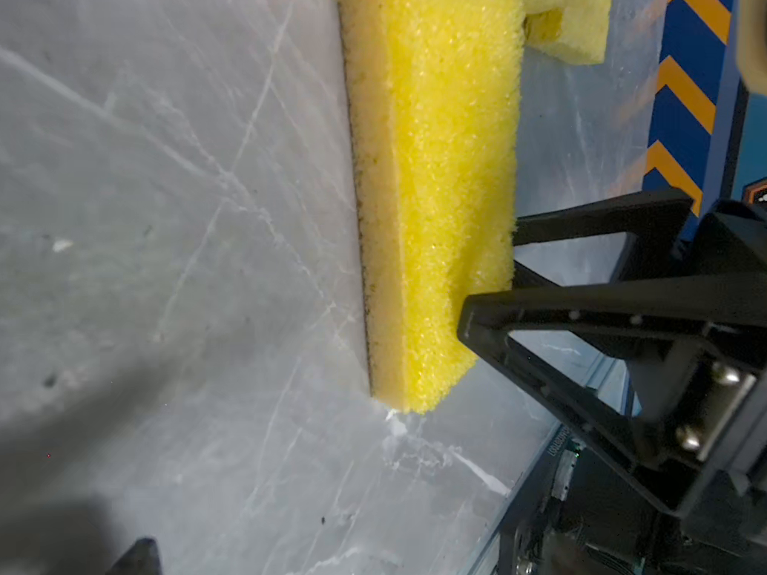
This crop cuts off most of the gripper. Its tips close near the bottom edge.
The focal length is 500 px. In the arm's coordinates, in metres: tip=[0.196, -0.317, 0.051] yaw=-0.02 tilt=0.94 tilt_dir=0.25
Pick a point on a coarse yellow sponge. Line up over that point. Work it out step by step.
Coarse yellow sponge: pixel (567, 32)
Spot straight below the gripper: (214, 486)
Offset right in the image ≈ 0.186 m
Offset up in the image ≈ 0.118 m
Image right, in the arm's axes = (cos(yaw), sin(yaw)) = (cos(-0.02), sin(-0.02)) = (1.000, -0.020)
Image up, in the arm's axes = (-sin(yaw), cos(yaw)) = (0.020, 1.000)
Move = offset right × image right + offset up × image up = 0.186 × (1.000, -0.020) + 0.118 × (0.020, 1.000) = (0.188, 0.114) m
Goal = tip + move = (0.196, -0.317) + (0.188, 0.114) = (0.384, -0.203) m
Length of the move = √(0.188² + 0.114²) = 0.220 m
Already lined up (within 0.02 m)? 0.220 ≥ 0.02, so no
